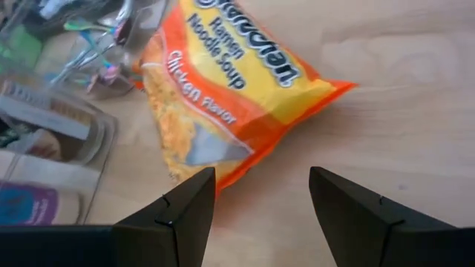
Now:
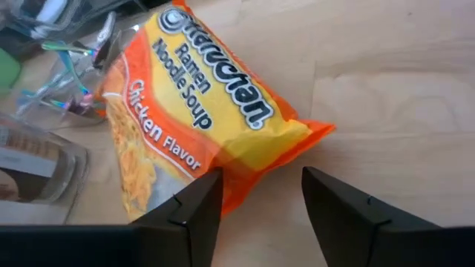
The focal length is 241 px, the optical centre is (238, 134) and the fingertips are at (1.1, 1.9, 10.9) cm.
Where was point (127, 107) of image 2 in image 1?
[166, 74]
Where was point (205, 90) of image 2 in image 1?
[239, 57]
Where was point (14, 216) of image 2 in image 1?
[54, 175]
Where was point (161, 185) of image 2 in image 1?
[200, 140]
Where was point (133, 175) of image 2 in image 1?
[173, 133]
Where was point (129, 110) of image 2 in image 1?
[169, 76]
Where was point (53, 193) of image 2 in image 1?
[87, 155]
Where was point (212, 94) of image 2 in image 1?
[245, 60]
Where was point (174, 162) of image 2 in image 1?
[212, 119]
